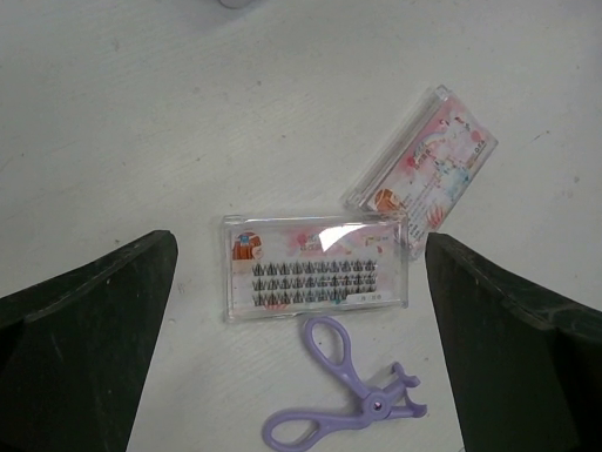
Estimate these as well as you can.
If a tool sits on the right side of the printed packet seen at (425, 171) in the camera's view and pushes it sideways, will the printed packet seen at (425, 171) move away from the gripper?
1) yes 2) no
2) no
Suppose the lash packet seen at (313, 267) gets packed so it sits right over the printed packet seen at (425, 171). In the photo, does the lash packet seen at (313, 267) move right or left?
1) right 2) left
1) right
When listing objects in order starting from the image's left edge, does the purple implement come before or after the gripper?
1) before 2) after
2) after
